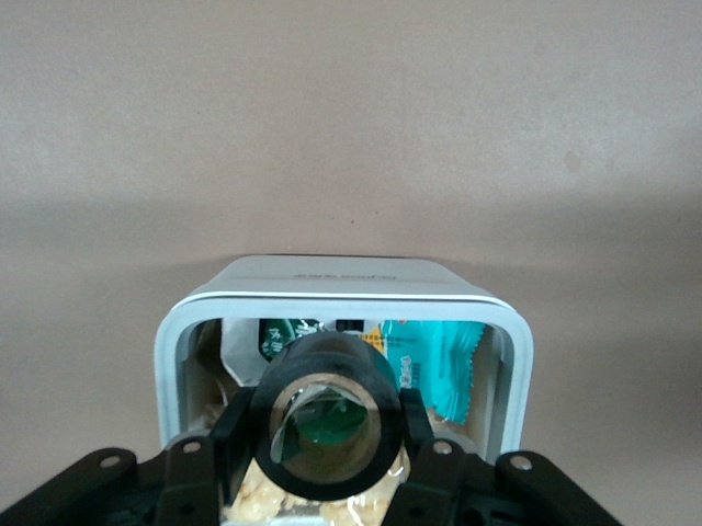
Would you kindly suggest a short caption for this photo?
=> Gripper holding a roll above a bin
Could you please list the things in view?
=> Plastic bin, wrappers, black ring-shaped roll, black gripper, plain beige surface
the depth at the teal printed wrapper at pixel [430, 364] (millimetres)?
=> about 175 millimetres
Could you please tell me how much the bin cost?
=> Sorry, the photo can't show its price.
